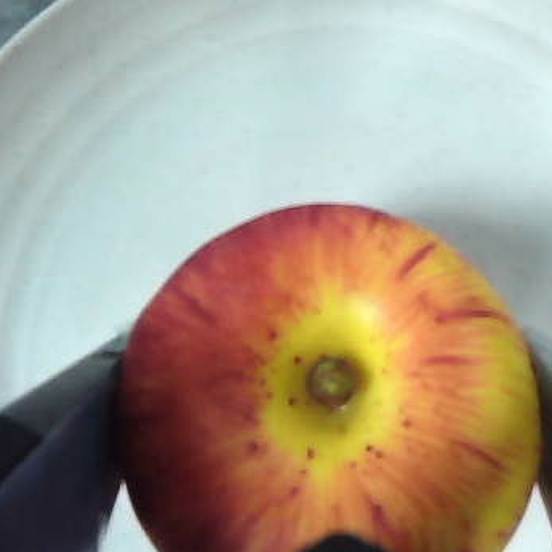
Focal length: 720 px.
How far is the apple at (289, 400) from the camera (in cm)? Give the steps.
True size ≈ 6.2 cm
Edge pixels: (117, 400), (536, 400)
Size in the image = 536 − 117 = 419 px
Depth = focal length × true size / size in the image = 720 × 6.2 / 419 = 10.7 cm
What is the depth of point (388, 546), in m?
0.09
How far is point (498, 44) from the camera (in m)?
0.17
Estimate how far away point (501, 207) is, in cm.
16.9
